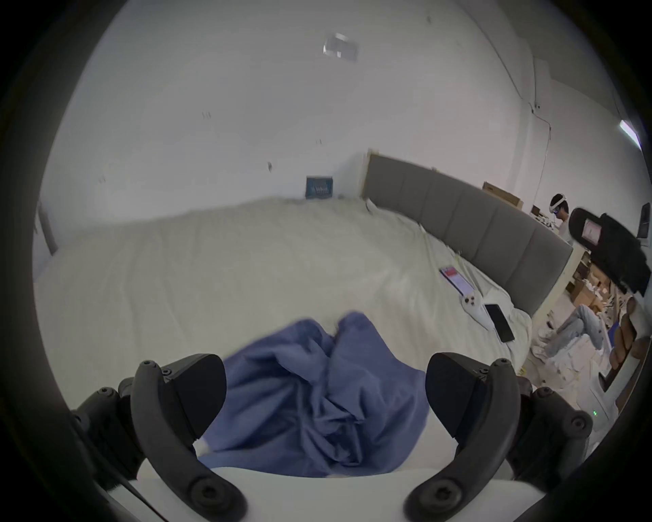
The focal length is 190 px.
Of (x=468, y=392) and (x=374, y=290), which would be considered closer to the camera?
(x=468, y=392)

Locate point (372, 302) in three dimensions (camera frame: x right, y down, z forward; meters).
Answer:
(0.110, 0.098, 0.448)

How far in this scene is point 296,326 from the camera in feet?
1.174

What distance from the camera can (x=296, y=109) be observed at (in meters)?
0.794

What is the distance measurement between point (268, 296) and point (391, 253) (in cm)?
42.6

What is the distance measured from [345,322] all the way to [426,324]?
0.206 meters

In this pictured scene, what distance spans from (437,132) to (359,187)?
982 mm

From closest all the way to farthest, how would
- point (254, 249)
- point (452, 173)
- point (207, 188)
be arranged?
point (254, 249) → point (207, 188) → point (452, 173)

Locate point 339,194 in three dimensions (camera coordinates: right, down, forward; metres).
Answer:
(0.084, -0.444, 1.216)

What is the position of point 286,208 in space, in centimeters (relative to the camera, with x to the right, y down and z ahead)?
(-19.1, -25.2, 88.3)

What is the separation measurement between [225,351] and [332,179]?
110.4cm

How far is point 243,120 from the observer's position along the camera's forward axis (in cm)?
71.6

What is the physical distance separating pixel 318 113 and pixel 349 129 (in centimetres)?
22.3

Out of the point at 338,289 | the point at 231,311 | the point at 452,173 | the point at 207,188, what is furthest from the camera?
the point at 452,173

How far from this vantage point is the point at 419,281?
0.528m

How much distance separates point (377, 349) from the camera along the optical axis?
0.331 meters

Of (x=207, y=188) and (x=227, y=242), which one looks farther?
(x=207, y=188)

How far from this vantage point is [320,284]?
474mm

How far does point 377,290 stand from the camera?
48.2cm

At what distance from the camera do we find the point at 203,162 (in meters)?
0.740

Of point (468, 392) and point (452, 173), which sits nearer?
point (468, 392)

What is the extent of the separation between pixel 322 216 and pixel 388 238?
1.002 ft

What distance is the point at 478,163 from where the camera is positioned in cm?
174.8
